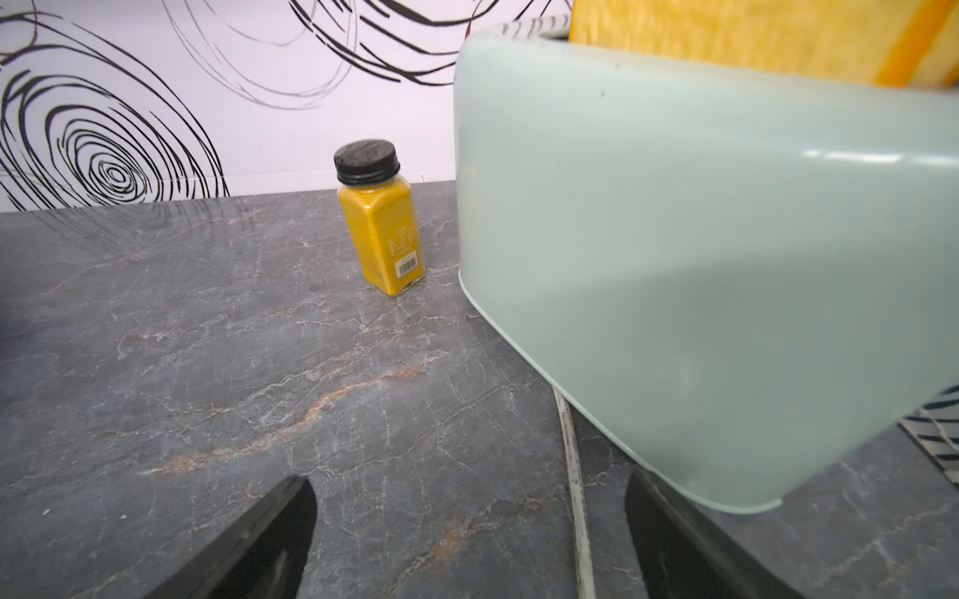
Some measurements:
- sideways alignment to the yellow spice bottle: left by 2.6 inches
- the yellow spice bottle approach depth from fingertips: 6.9 inches
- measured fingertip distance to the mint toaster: 3.7 inches
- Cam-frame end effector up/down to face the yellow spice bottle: up
